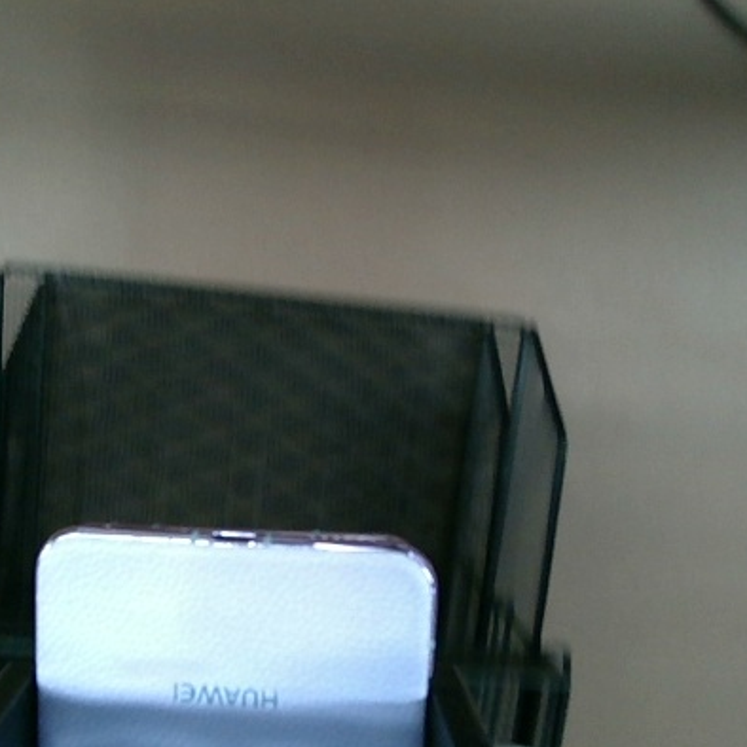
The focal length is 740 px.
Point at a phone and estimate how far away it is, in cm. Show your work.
Pixel: (234, 677)
Endpoints: (41, 700), (426, 703)
Size in the image = √((426 - 41)² + (703 - 700)²) = 385 px
Physical size ≈ 7.2 cm
Distance from the camera = focal length × physical size / size in the image = 740 × 7.2 / 385 = 13.8 cm
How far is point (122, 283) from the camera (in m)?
0.389
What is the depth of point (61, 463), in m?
0.398
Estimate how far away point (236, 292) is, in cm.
39.4
